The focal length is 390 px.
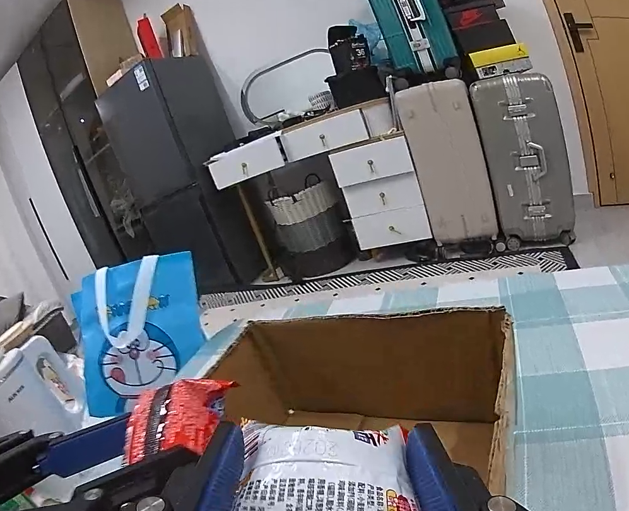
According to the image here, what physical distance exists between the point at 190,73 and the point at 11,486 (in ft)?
8.280

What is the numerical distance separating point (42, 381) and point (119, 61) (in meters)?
2.540

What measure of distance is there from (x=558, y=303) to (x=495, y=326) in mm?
240

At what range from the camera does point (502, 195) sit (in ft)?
5.186

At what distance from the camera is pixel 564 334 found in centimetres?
33.2

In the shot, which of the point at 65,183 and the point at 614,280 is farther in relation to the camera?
the point at 65,183

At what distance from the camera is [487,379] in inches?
9.54

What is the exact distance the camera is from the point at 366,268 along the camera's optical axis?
2030mm

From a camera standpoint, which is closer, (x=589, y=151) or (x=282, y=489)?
(x=282, y=489)

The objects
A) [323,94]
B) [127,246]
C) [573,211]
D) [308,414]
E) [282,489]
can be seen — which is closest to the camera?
[282,489]

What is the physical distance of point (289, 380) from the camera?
33.2 cm

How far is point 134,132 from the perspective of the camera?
7.001 ft

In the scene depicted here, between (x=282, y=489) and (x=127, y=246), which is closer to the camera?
(x=282, y=489)

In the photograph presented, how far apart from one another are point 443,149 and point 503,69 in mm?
506

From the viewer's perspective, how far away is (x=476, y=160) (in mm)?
1582

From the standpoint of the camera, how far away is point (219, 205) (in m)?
2.228

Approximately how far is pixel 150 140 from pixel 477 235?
1.879 m

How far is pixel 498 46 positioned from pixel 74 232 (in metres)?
3.223

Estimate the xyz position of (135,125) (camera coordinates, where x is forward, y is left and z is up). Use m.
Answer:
(2.110, 1.075, 0.842)

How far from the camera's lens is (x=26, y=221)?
2965 millimetres

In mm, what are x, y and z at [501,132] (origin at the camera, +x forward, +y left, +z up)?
(1477, -784, 567)

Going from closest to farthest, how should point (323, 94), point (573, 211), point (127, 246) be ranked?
point (573, 211) → point (323, 94) → point (127, 246)

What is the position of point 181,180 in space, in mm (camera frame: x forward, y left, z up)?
(2156, 770, 462)
